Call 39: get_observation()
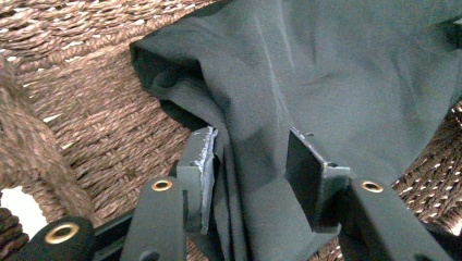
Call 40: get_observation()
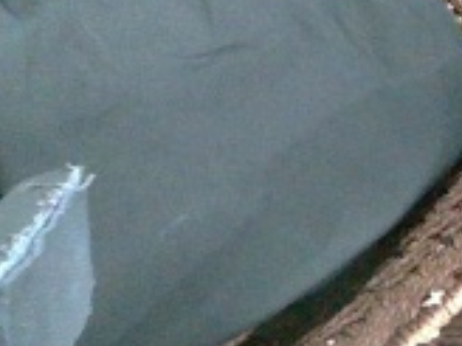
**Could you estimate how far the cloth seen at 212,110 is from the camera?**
About 10.2 inches from the camera.

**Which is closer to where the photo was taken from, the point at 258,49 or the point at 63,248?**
The point at 63,248 is nearer.

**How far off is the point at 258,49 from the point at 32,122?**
That's roughly 4.8 inches.

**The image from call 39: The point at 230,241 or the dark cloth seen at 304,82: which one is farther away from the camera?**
The dark cloth seen at 304,82 is further away.

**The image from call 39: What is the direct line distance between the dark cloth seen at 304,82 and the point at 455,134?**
That's roughly 8.3 inches.

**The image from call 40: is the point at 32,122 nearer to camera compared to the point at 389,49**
yes

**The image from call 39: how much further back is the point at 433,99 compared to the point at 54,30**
By about 2.3 inches.

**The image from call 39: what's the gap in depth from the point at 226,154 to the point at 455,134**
5.8 inches farther.

